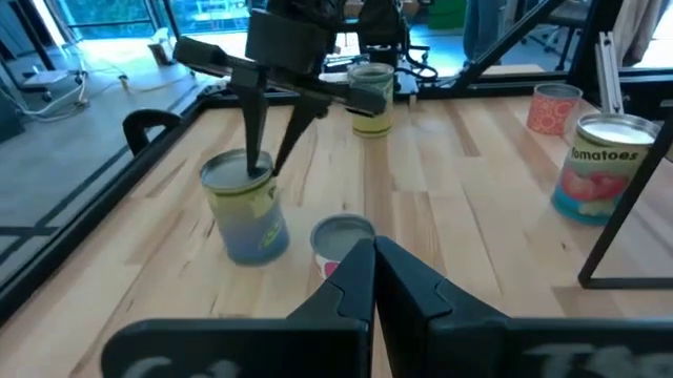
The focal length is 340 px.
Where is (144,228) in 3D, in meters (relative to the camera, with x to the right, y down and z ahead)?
(-0.232, 0.043, 0.402)

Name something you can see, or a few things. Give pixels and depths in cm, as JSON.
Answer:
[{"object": "yellow-and-blue label", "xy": [248, 215], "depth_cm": 31.1}]

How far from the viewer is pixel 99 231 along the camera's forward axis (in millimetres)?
402

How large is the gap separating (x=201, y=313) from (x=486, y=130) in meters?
0.47

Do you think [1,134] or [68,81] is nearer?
[1,134]

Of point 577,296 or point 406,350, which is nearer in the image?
point 406,350

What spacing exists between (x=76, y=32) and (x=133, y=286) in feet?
16.82

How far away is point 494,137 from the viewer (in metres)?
0.52

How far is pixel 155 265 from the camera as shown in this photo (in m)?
0.35

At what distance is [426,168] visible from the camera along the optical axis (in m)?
0.47

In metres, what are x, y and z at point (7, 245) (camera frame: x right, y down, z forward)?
(-1.614, 0.256, 1.642)

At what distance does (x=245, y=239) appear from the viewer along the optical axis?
1.067ft

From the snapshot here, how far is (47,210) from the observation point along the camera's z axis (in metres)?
1.85

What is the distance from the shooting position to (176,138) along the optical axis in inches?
22.97

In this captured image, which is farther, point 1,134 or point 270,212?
point 1,134

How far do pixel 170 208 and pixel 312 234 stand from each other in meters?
0.21

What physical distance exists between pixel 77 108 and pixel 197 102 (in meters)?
3.25

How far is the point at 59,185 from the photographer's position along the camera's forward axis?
204.8 cm
